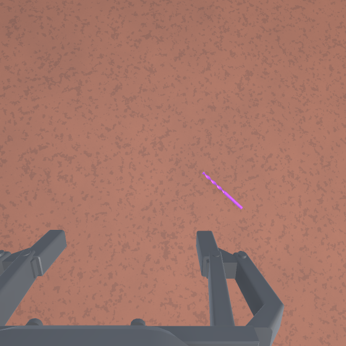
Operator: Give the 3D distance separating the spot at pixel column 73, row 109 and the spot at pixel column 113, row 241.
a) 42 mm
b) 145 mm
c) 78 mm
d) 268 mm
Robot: b
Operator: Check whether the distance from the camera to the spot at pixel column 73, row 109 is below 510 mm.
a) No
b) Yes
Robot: b
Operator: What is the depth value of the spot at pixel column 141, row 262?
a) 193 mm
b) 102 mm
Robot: a
